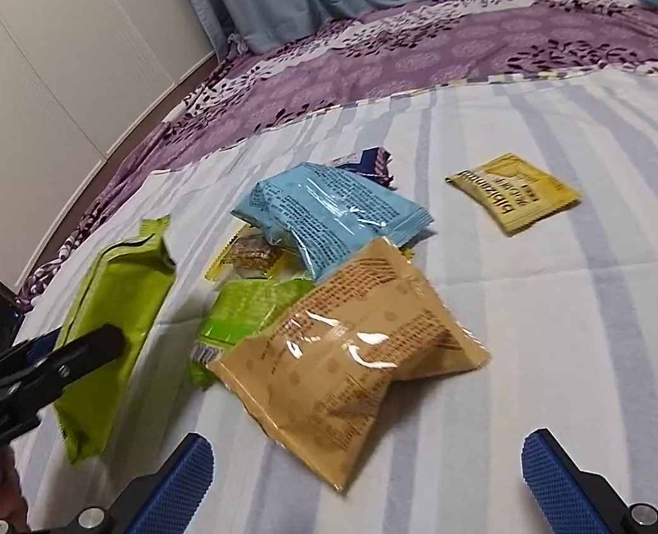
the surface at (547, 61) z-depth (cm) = 52.8
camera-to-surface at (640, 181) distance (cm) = 18.6
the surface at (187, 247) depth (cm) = 37.8
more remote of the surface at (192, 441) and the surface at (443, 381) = surface at (443, 381)
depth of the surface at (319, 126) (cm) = 60.6
